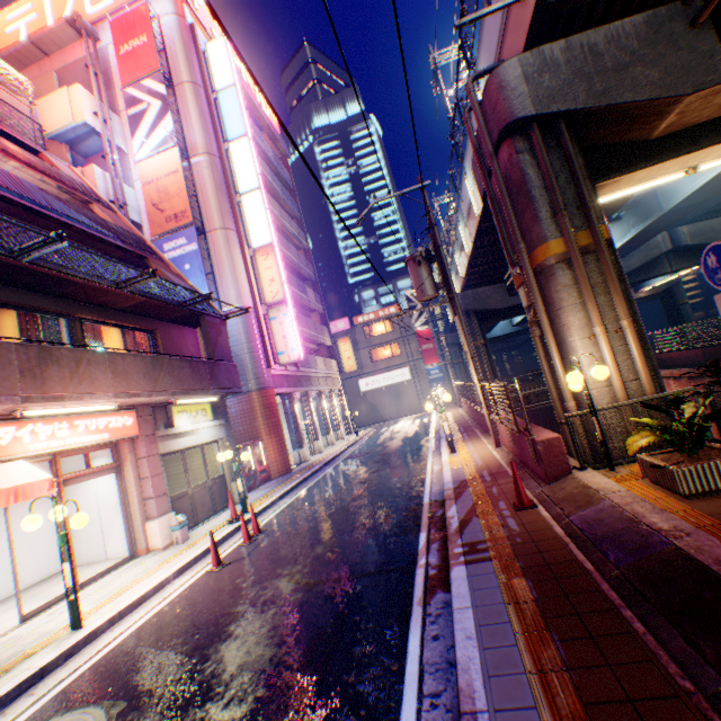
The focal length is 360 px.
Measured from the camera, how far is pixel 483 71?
30.5 ft

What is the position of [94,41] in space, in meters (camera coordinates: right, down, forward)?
(-14.83, -17.77, 20.06)

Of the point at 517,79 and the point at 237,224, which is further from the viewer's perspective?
the point at 237,224

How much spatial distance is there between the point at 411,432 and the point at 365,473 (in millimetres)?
10507

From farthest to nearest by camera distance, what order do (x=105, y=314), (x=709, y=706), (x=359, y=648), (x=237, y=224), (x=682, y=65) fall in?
(x=237, y=224) → (x=105, y=314) → (x=682, y=65) → (x=359, y=648) → (x=709, y=706)

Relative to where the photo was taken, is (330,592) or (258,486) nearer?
(330,592)

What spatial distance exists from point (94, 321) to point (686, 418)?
1372cm

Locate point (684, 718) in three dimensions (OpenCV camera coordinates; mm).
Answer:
(2225, 2457, 2477)

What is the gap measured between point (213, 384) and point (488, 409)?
31.5 feet

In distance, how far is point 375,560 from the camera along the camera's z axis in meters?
6.57

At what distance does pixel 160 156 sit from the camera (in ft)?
63.7

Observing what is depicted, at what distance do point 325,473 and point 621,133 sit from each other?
15.7 m

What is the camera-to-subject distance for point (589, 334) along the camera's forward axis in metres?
8.05

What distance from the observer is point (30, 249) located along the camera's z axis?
732 cm

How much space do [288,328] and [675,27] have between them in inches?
679

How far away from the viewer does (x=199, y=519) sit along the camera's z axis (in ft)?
39.4

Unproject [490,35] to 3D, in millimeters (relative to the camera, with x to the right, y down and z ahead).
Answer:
(3415, -8530, 9461)

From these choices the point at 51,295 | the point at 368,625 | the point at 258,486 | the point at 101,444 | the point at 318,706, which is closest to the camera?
the point at 318,706

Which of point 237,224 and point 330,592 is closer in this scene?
point 330,592

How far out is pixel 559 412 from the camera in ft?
31.0

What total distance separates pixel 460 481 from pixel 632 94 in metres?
9.46

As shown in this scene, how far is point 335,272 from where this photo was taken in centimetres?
7412

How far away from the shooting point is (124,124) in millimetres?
21172
